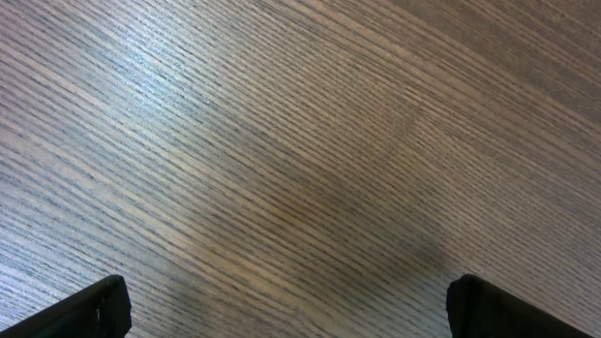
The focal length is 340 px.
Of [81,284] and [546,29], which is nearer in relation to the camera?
[81,284]

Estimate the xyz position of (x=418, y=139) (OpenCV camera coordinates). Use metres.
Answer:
(0.049, -0.012, 0.140)

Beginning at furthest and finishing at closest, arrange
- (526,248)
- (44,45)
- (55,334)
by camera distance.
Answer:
(526,248), (44,45), (55,334)

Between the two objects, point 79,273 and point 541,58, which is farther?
point 541,58

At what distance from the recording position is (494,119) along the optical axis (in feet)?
0.472

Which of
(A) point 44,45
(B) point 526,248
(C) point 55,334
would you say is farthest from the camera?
(B) point 526,248

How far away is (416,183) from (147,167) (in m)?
0.108

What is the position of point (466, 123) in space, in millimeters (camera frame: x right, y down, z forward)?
(70, -19, 142)

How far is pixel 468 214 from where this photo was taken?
14.2cm

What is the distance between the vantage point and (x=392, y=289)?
139 mm

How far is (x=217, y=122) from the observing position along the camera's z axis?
0.428ft

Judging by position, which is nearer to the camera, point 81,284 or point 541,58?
point 81,284

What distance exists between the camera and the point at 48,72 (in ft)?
0.405

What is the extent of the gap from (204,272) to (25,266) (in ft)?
0.216

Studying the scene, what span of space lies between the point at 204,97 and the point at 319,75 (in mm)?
46

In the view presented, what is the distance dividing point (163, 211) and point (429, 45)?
12.7cm

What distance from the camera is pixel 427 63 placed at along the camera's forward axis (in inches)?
5.53

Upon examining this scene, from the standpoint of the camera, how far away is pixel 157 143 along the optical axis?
12.8 centimetres

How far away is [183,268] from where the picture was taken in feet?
0.423

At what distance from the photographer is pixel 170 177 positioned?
12.8 cm

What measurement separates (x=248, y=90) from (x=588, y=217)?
15.8 centimetres

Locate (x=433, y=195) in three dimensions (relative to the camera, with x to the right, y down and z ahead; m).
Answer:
(0.056, 0.011, 0.141)
